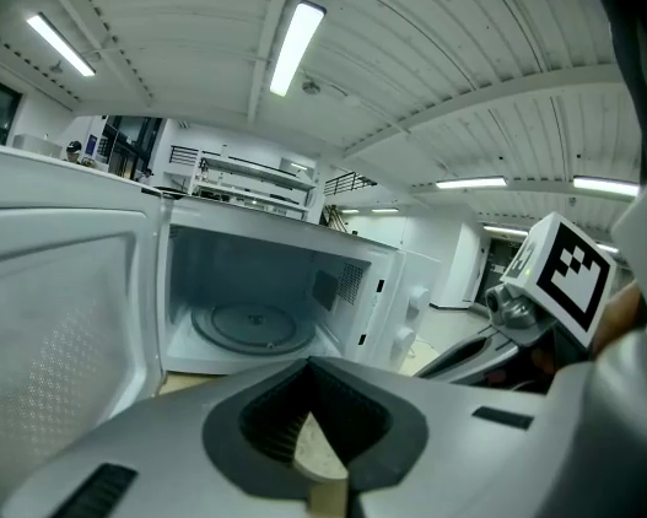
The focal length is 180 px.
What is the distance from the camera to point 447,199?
13.434 ft

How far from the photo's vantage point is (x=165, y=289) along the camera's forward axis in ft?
0.57

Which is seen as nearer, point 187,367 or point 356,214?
point 187,367

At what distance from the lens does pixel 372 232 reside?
18.062 feet

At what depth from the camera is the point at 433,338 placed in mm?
2556

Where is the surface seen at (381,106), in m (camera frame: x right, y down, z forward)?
(0.789, -2.008, 2.026)

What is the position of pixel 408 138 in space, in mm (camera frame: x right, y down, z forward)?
(1325, -1864, 2486)

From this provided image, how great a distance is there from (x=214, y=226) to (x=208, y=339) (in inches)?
7.34

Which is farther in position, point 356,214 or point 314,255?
point 356,214

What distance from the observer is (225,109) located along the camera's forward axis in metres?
2.44

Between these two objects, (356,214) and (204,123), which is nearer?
(204,123)

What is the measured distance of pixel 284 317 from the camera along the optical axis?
15.67 inches

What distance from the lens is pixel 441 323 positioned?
3289 mm

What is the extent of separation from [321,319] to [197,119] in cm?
388.0

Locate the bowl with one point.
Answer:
(314, 449)

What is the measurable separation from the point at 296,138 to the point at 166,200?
364.7 cm

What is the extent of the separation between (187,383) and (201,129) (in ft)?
19.57

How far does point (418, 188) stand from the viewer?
13.701ft
